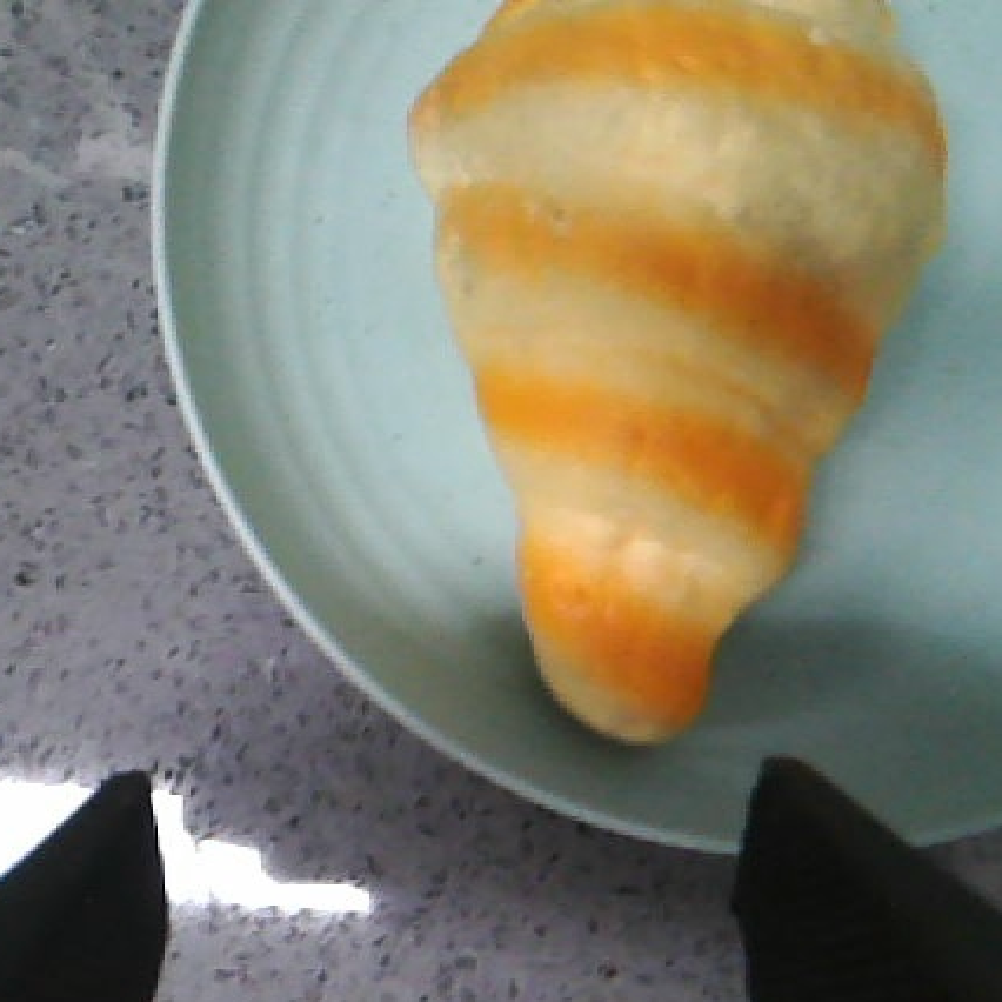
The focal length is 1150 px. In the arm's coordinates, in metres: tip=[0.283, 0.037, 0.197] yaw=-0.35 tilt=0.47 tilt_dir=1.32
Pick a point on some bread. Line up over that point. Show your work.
Bread: at (683, 353)
Spot straight below the gripper: (489, 791)
Gap right in the picture: about 0.030 m
Gap up in the picture: about 0.062 m
Picture right, in the arm's axes = (cos(yaw), sin(yaw)) = (cos(-0.35), sin(-0.35)) = (0.939, -0.343)
Picture up, in the arm's axes = (-sin(yaw), cos(yaw)) = (0.343, 0.939)
Move = gap right * picture right + gap up * picture up = 0.030 * (0.939, -0.343) + 0.062 * (0.343, 0.939) = (0.049, 0.048) m
New position = tip + move = (0.283, 0.037) + (0.049, 0.048) = (0.332, 0.085) m
Length of the move = sqrt(0.049^2 + 0.048^2) = 0.069 m
Lined up before the move (within 0.02 m)? 0.069 >= 0.02, so no
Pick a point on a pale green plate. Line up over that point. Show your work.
Pale green plate: at (321, 504)
Spot straight below the gripper: (489, 791)
Gap right in the picture: about -0.028 m
Gap up in the picture: about 0.047 m
Picture right, in the arm's axes = (cos(yaw), sin(yaw)) = (cos(-0.35), sin(-0.35)) = (0.939, -0.343)
Picture up, in the arm's axes = (-sin(yaw), cos(yaw)) = (0.343, 0.939)
Move = gap right * picture right + gap up * picture up = -0.028 * (0.939, -0.343) + 0.047 * (0.343, 0.939) = (-0.010, 0.054) m
New position = tip + move = (0.283, 0.037) + (-0.010, 0.054) = (0.273, 0.091) m
Length of the move = sqrt((-0.010)^2 + 0.054^2) = 0.055 m
Lined up before the move (within 0.02 m)? 0.055 >= 0.02, so no
